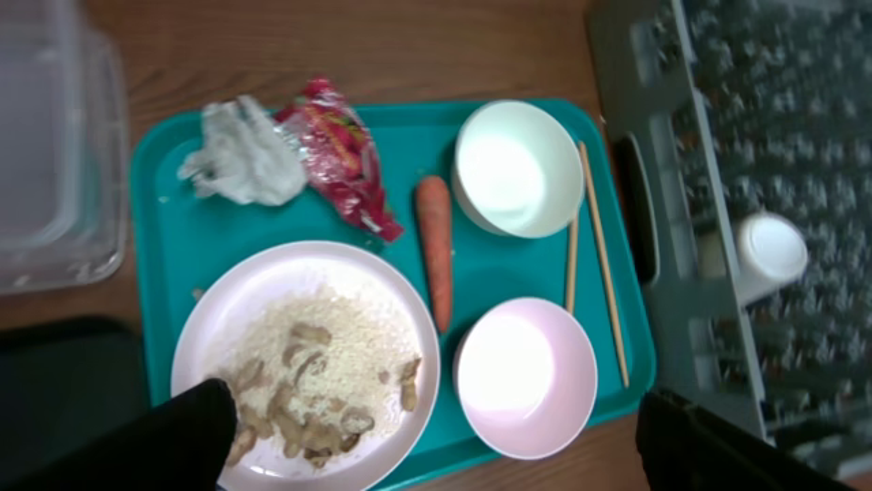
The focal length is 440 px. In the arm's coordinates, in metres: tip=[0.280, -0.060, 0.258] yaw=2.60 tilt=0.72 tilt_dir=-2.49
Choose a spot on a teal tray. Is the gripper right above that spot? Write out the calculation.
Teal tray: pixel (198, 233)
Going straight down, the gripper lands at: (332, 358)
Gap right in the image ~ -0.103 m
Gap up in the image ~ 0.090 m
Image right, in the arm's axes = (cos(yaw), sin(yaw)) = (cos(2.60), sin(2.60)) = (-0.857, 0.516)
Image up, in the arm's axes = (-sin(yaw), cos(yaw)) = (-0.516, -0.857)
Move = gap right * image right + gap up * image up = -0.103 * (-0.857, 0.516) + 0.090 * (-0.516, -0.857) = (0.042, -0.130) m
Target = tip + move = (0.280, -0.060) + (0.042, -0.130) = (0.322, -0.190) m
Length of the move = sqrt(0.042**2 + (-0.130)**2) = 0.137 m
Lined up (within 0.02 m)? 0.137 >= 0.02, so no
